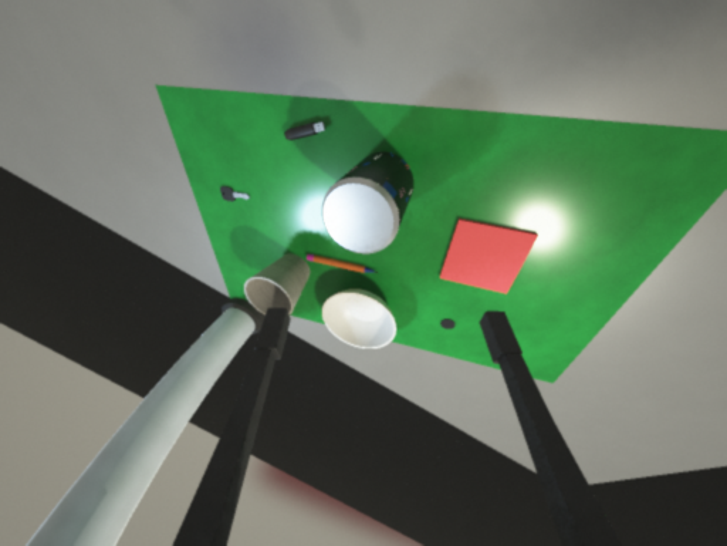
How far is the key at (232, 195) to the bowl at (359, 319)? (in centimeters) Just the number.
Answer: 28.6
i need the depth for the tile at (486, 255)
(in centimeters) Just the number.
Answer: 33.1
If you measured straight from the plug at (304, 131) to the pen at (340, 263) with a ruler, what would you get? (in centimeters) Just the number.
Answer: 18.3
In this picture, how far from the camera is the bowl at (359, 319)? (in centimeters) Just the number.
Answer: 46.9
